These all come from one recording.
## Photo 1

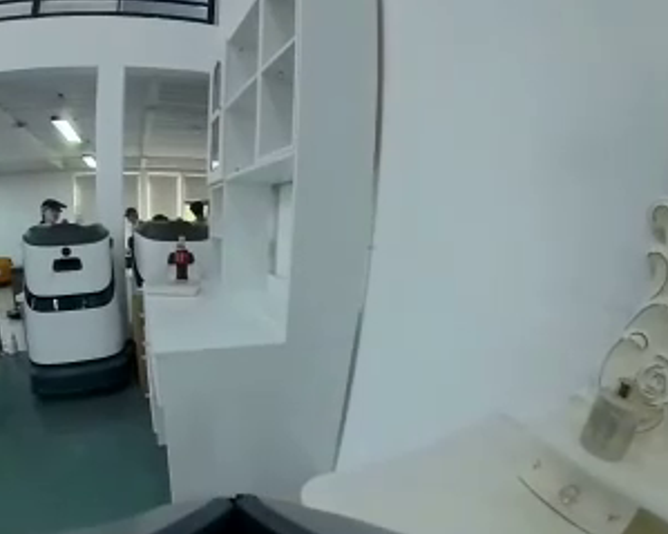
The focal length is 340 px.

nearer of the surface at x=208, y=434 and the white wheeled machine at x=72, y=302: The surface at x=208, y=434
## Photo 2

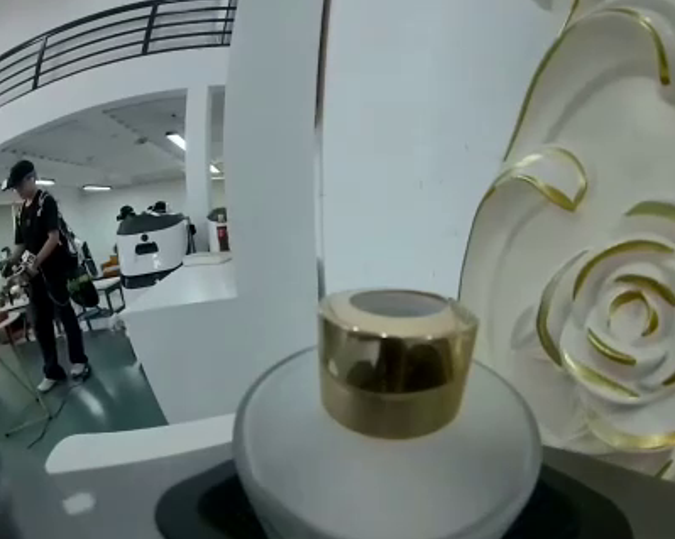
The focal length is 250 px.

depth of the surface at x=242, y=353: 893 mm
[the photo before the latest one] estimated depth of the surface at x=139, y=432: 1651 mm
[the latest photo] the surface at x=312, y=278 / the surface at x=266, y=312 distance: 198 mm
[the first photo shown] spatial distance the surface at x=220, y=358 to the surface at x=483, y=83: 1019 mm
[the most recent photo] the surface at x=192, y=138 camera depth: 2979 mm
